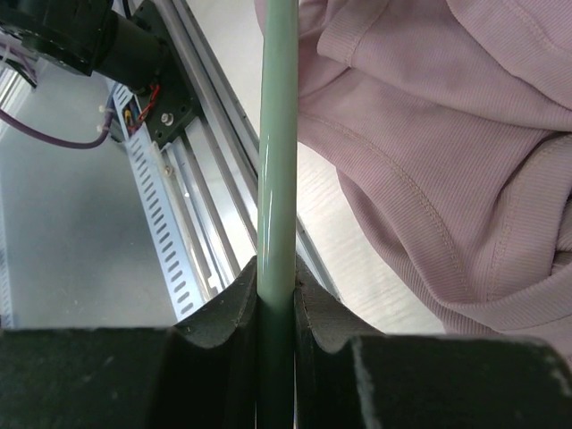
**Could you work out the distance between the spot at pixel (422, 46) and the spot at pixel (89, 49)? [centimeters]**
28.2

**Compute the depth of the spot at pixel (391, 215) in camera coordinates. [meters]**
0.192

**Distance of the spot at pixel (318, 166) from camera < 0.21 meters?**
no

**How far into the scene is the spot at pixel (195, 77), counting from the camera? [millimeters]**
356

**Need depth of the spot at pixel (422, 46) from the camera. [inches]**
7.4

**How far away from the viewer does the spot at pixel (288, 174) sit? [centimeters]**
10.7

